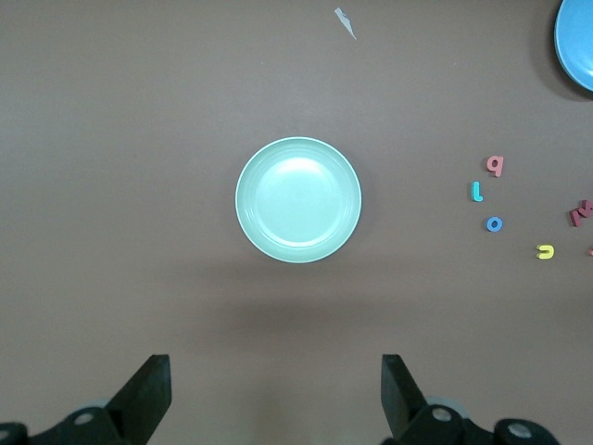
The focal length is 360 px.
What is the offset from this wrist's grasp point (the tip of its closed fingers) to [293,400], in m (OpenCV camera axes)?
(0.000, 0.246, 0.468)

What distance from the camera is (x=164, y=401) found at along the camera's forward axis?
0.142 meters

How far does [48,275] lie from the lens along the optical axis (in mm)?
601

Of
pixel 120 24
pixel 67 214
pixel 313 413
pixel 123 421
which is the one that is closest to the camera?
pixel 123 421

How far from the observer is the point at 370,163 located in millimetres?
578

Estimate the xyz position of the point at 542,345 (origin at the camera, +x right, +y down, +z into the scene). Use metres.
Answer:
(0.424, 0.207, 0.620)

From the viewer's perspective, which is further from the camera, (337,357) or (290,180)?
(337,357)

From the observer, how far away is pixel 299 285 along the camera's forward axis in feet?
1.982

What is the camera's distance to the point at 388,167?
0.579 meters

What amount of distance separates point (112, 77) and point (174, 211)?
23.0 centimetres

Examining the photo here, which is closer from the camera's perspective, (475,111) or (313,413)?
(475,111)

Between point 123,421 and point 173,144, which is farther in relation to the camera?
point 173,144

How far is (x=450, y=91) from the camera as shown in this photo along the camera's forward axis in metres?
0.563

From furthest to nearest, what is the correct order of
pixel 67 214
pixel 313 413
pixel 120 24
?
pixel 313 413 > pixel 67 214 > pixel 120 24

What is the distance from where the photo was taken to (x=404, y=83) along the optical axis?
0.561 metres

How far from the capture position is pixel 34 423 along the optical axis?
638 mm

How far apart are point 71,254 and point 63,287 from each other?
61 millimetres

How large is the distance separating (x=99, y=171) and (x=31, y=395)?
41.9cm

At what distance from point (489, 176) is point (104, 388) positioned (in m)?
0.753

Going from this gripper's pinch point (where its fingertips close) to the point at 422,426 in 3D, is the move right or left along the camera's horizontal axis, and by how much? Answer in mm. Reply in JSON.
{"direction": "right", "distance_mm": 45}

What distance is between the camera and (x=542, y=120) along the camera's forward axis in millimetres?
569

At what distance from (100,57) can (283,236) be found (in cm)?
40.0

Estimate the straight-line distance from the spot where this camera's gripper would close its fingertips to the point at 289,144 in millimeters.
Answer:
435

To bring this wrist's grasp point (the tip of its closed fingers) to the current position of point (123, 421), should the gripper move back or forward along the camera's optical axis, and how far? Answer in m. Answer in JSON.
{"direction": "back", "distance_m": 0.051}

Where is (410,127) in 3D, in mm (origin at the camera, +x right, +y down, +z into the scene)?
(178, -158, 570)

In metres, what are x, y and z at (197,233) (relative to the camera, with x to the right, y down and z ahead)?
(-0.167, 0.011, 0.592)

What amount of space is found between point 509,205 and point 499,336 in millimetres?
228
